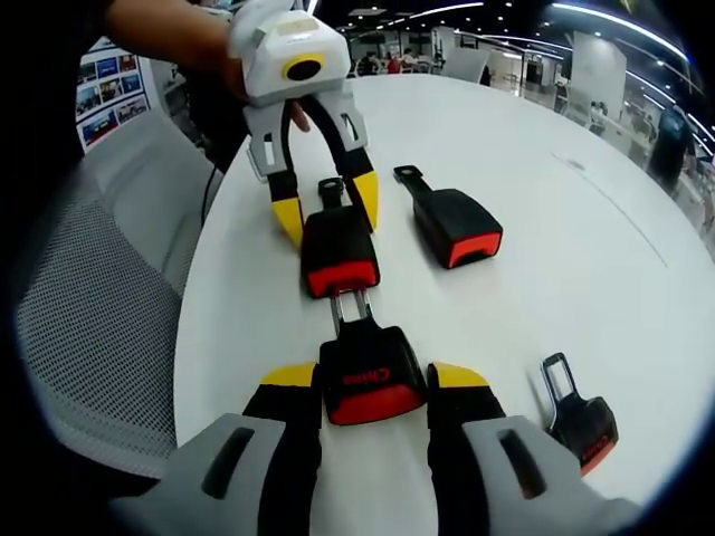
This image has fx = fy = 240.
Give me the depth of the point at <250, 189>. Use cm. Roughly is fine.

29 centimetres

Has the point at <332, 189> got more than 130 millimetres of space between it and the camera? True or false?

True

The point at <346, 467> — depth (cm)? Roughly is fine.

9 centimetres

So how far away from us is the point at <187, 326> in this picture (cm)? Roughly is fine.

15 centimetres

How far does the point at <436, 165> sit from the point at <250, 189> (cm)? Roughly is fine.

25 centimetres

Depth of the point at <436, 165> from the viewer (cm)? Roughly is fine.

28 centimetres

